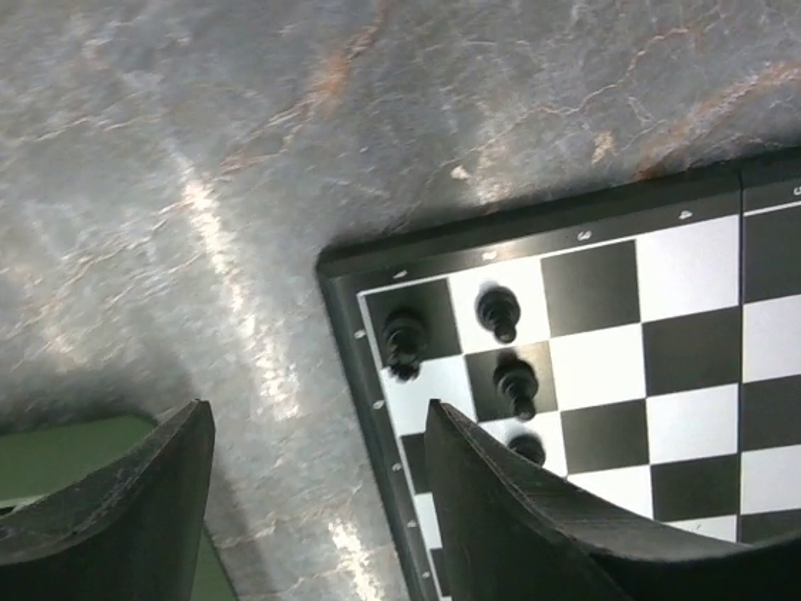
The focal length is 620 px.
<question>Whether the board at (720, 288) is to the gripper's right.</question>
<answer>Yes</answer>
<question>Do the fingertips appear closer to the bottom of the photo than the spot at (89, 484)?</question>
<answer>No.</answer>
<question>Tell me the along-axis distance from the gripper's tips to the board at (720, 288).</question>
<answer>Estimated 64 millimeters.</answer>
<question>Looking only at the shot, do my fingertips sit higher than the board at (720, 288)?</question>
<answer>No.</answer>
